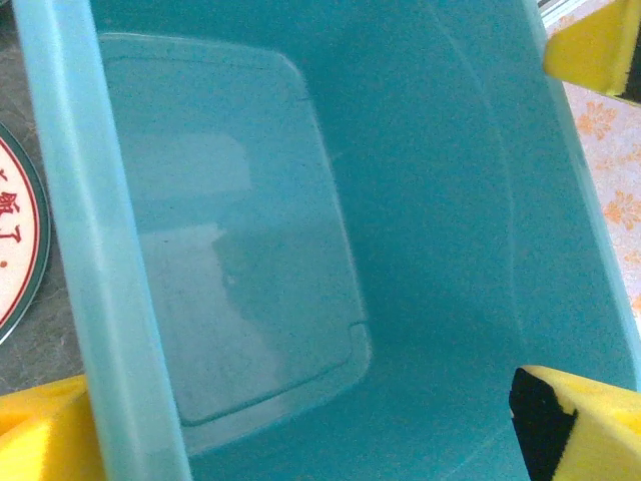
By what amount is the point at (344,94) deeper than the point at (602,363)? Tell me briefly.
I'd say 12.4 centimetres.
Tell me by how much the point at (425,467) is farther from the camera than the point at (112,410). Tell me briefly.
The gap is 13.4 centimetres.
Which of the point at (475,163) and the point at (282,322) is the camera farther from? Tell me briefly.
Farther: the point at (282,322)
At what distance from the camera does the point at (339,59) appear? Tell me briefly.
The depth is 30.8 centimetres.
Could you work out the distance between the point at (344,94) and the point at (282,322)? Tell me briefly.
About 18.4 centimetres apart.
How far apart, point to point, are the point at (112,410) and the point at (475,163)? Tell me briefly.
Best guess: 22.2 centimetres.
